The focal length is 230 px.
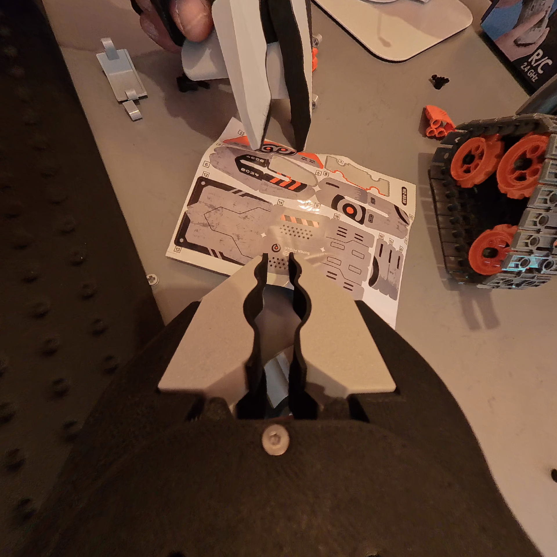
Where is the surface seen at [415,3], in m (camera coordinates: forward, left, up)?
(0.276, -0.162, 0.325)

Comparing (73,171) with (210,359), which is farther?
(73,171)

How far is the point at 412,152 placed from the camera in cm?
21.4

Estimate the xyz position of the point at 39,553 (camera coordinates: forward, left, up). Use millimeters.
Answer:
(38, 39, -45)

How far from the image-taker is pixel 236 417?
13.7 centimetres

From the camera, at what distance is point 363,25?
0.832 feet

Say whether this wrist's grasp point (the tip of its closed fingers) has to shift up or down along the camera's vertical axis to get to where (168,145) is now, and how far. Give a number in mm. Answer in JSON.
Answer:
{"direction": "up", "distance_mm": 92}

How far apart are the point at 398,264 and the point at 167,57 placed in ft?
0.900

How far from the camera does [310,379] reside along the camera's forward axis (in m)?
0.071

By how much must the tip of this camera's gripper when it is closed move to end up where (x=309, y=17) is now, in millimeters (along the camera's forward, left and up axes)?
(16, -22, 173)

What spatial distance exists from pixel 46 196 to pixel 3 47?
0.447 ft

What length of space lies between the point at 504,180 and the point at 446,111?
127 mm

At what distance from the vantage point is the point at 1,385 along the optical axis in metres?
0.113

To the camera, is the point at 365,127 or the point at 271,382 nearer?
the point at 271,382

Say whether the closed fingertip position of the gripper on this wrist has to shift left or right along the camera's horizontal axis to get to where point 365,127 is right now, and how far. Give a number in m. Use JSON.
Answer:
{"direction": "right", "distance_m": 0.080}

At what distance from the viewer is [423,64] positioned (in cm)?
25.2

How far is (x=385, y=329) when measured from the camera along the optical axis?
0.268 feet

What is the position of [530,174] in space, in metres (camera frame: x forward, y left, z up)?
(0.144, -0.156, 0.064)

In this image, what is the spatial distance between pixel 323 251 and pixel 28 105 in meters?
0.226

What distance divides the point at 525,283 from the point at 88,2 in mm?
439

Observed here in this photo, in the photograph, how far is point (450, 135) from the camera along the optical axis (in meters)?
0.188

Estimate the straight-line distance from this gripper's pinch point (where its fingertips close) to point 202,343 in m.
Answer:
0.089

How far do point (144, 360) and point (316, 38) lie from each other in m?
0.314

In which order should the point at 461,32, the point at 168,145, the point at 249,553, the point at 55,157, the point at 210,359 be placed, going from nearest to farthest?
the point at 249,553 → the point at 210,359 → the point at 55,157 → the point at 168,145 → the point at 461,32

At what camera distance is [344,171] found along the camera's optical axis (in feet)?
0.616

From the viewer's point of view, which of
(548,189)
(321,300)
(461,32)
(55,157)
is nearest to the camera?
(321,300)
